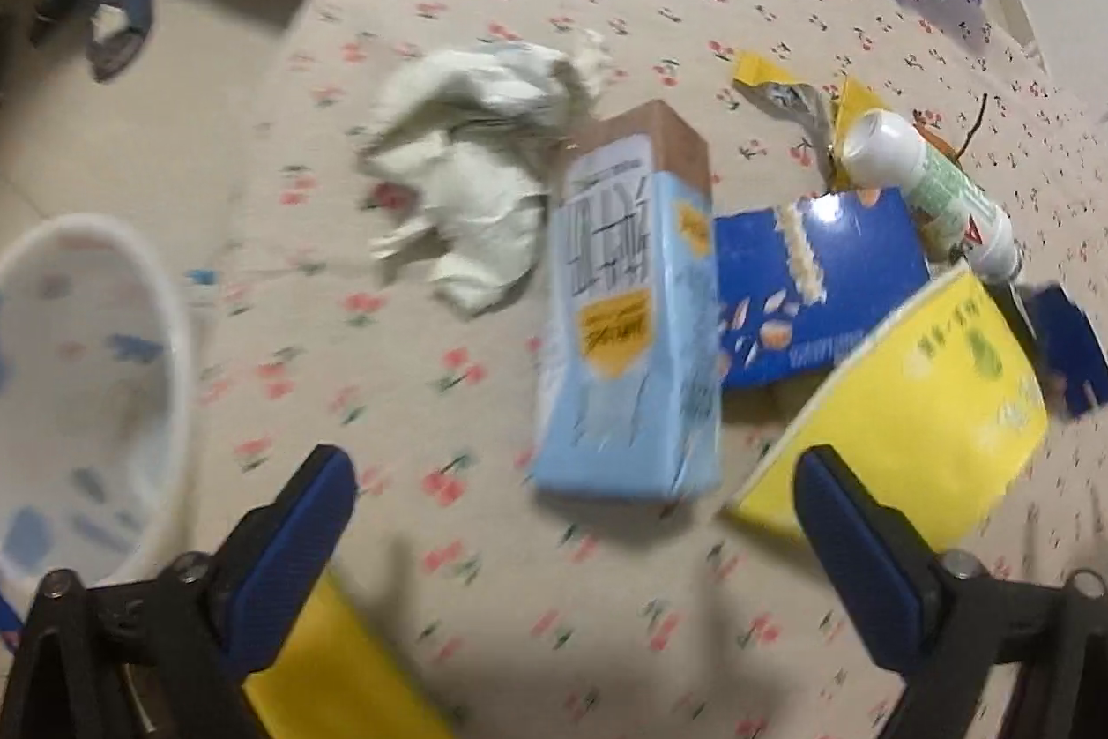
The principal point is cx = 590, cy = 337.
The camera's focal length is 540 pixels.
Compute the position of the yellow pouch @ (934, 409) relative to the camera in centimetres. Axis convention: x right, y forward, z up. Answer: (11.1, 13.8, -3.3)
Identify the white tissue and give its position relative to the camera as x, y, z in centimetres, using the axes x right, y forward, z up. Answer: (-3.7, 17.4, 5.9)
